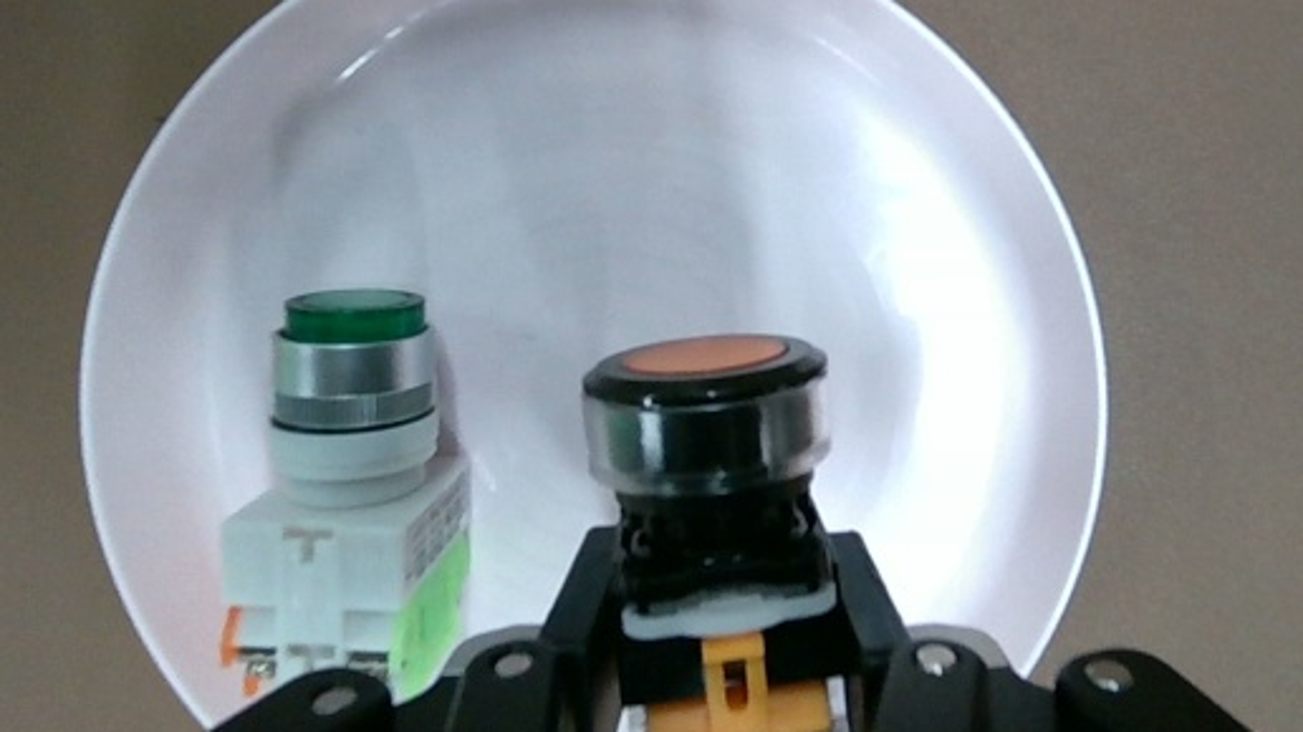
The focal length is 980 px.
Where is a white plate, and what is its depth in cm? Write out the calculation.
Position in the image: (604, 129)
Endpoints: (85, 335), (1083, 267)
Span in the image = √((1083 − 85)² + (335 − 267)²) = 1000 px
Physical span ≈ 17.8 cm
Distance from the camera = focal length × physical span / span in the image = 980 × 17.8 / 1000 = 17.4 cm
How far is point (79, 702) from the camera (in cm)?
19.6
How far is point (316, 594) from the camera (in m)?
0.160
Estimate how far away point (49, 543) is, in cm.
19.3
